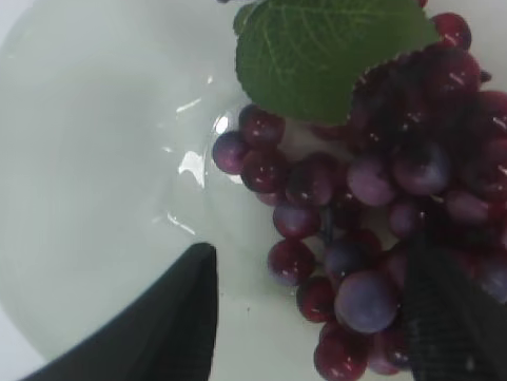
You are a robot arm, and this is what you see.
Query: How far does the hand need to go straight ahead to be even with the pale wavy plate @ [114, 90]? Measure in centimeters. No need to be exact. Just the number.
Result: 9
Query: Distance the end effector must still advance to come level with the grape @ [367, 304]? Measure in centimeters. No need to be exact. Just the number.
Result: 3
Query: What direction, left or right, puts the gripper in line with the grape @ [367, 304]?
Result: right
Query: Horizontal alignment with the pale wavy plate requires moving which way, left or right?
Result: left
